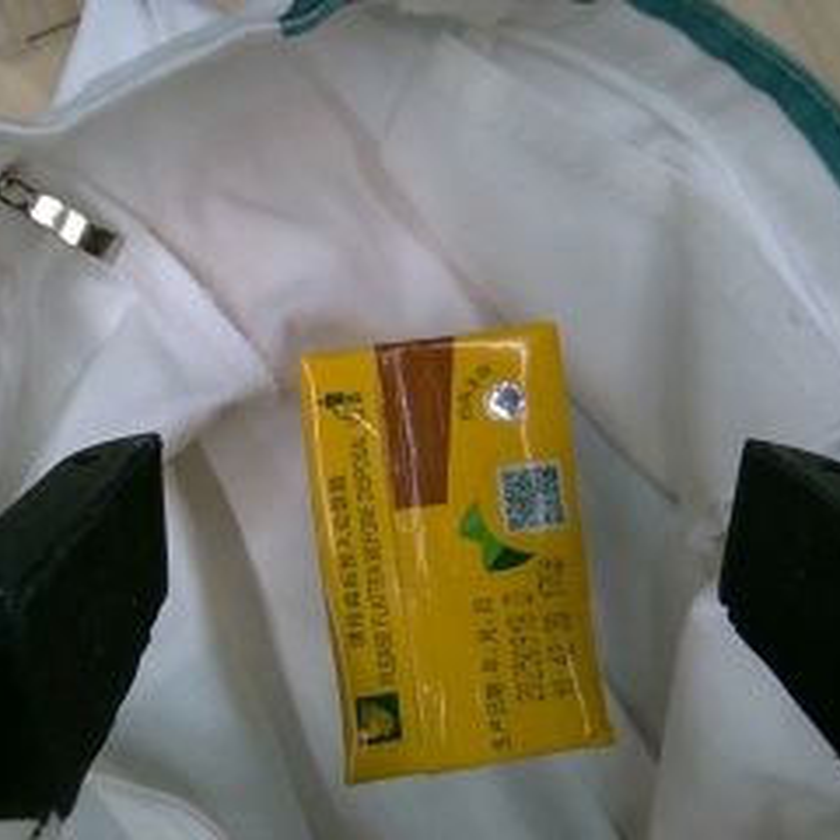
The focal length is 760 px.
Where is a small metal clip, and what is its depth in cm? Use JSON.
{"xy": [96, 239], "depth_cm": 19.9}
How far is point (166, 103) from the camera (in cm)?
19.7
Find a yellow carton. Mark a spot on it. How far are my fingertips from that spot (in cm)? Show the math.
Where the fingertips would meet: at (430, 464), depth: about 11.2 cm
Yellow carton: at (435, 414), depth: about 11.3 cm
Forward = object depth - fingertip depth = 11.3 - 11.2 = 0.1 cm
Right of the fingertips: about 0.1 cm
Down from the fingertips: about -0.7 cm
Straight-line distance = sqrt(forward^2 + right^2 + down^2) = sqrt(0.1^2 + 0.1^2 + (-0.7)^2) = 0.7 cm
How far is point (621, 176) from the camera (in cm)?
19.1
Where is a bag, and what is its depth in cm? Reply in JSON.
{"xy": [369, 173], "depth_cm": 21.7}
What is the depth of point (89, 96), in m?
0.165
